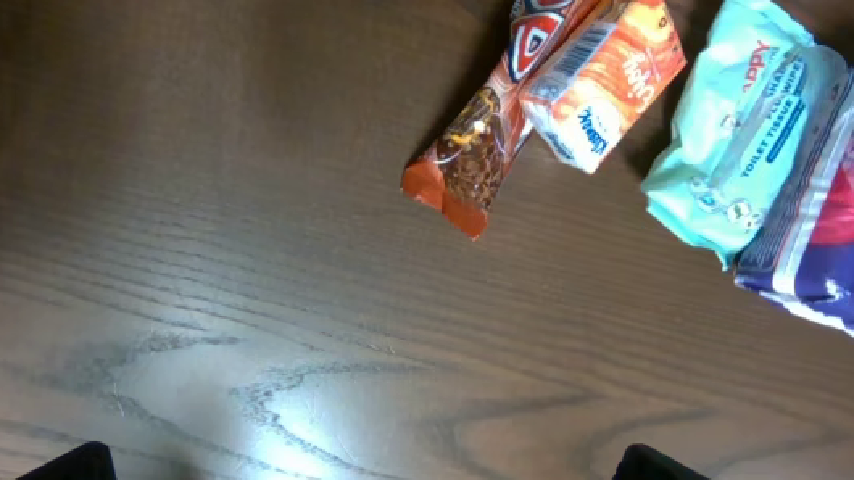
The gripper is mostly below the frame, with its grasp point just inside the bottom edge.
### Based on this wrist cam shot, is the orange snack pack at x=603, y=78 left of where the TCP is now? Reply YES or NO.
NO.

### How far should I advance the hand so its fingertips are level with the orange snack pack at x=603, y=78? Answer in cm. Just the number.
18.4

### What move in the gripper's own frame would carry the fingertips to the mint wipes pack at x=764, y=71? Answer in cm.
right: 19.4 / up: 5.6 / forward: 19.9

